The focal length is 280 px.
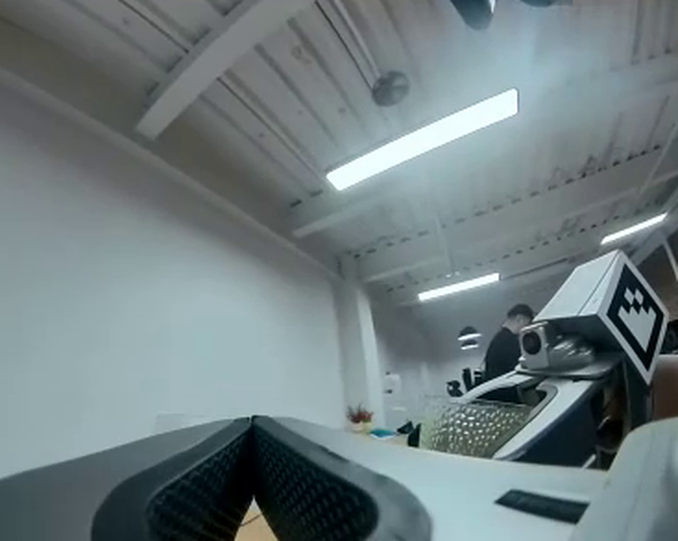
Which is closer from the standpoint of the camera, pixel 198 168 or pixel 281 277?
pixel 198 168

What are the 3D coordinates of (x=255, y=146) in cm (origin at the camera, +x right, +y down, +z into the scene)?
(-52.1, -83.4, 168.9)

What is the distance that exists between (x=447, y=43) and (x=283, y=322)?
6.792 ft

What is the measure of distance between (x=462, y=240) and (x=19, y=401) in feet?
11.554

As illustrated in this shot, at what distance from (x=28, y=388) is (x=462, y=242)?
136.55 inches

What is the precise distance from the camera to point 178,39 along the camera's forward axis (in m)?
0.950

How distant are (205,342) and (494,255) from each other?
4061mm

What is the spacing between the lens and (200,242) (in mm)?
1503

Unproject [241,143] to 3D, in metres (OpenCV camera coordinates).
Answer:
(-0.605, -0.845, 1.629)

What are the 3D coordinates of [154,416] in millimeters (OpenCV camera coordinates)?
(-787, 677, 968)

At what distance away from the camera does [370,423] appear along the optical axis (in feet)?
7.127

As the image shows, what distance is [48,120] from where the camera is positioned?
74.9 cm

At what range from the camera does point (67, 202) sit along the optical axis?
824 mm

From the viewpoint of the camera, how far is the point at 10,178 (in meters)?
0.591

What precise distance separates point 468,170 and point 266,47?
1858 millimetres

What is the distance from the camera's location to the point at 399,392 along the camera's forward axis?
3203 millimetres

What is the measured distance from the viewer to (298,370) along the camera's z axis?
205.1 cm

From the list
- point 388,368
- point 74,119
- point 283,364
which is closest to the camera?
point 74,119

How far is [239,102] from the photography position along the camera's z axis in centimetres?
136.6

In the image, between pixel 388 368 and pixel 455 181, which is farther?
pixel 388 368

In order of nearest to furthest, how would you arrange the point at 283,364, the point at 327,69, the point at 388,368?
the point at 327,69
the point at 283,364
the point at 388,368

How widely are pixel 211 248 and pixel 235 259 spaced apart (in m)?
0.211

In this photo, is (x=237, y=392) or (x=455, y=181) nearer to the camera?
(x=237, y=392)
